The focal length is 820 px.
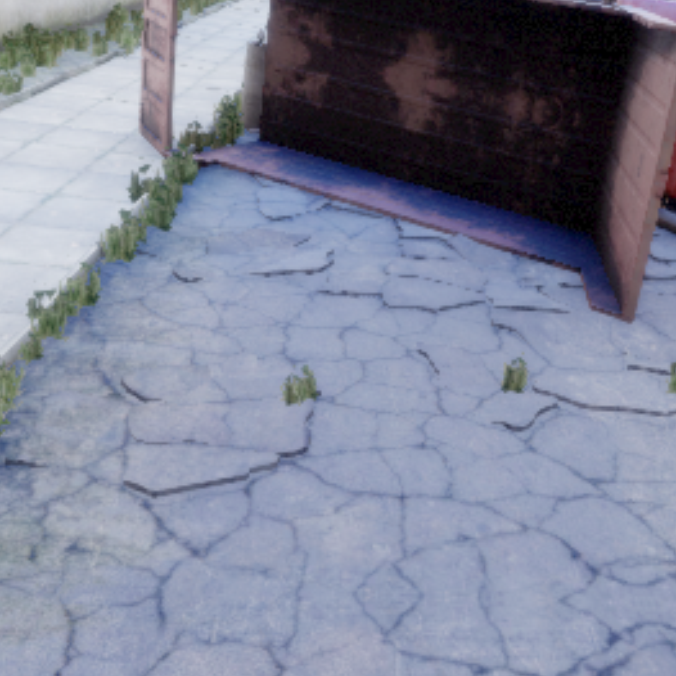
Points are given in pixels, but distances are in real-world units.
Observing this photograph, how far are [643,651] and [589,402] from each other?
2494 mm

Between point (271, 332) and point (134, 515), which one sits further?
point (271, 332)

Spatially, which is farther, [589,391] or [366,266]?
[366,266]

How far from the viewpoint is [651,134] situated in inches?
310

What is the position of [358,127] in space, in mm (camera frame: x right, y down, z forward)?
(328, -3144, 11990)

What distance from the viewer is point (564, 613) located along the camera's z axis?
4.94 meters

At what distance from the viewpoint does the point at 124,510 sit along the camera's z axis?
5.59 metres

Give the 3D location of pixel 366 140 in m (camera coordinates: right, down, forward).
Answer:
(0.44, -2.96, 12.00)

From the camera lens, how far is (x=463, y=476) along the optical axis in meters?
6.02

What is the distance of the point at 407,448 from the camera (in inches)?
248

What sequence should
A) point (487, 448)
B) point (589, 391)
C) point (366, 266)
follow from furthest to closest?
point (366, 266), point (589, 391), point (487, 448)

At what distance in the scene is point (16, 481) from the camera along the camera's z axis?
5789 millimetres

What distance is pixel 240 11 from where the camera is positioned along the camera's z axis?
1125 inches

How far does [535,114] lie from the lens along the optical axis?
34.1 feet

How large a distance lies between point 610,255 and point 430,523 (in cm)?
492

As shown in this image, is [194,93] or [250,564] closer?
[250,564]

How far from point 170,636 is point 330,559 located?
96 cm

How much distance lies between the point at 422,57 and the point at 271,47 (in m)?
2.58

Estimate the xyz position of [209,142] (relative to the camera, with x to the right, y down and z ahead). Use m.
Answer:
(-1.88, -3.04, 12.82)

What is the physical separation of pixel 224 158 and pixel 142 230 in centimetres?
325

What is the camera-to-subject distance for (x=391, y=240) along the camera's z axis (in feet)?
33.0

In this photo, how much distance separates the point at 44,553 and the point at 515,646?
8.71 feet

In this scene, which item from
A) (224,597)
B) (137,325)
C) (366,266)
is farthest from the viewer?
(366,266)
